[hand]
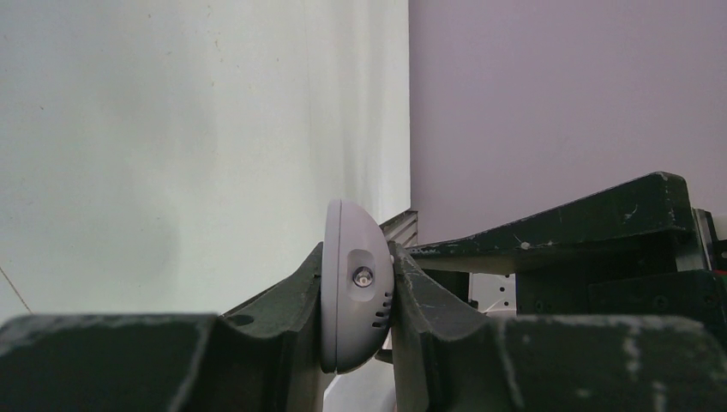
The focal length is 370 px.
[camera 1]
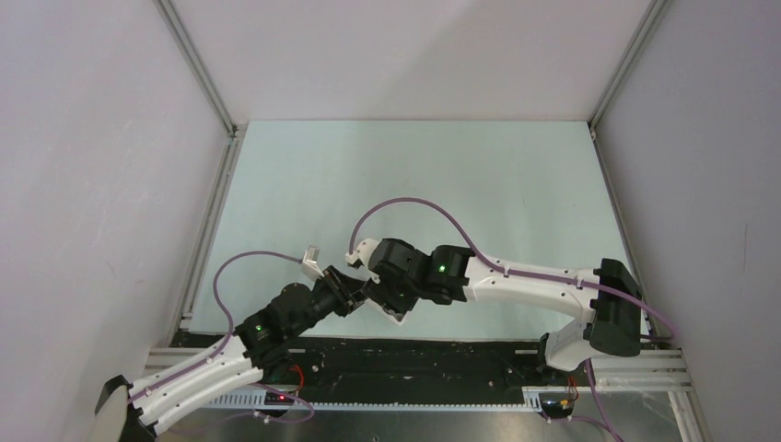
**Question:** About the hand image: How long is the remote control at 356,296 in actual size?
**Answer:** 44 mm

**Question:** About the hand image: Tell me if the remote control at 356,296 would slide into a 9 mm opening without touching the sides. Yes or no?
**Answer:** no

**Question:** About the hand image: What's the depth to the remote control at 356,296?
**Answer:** 99 mm

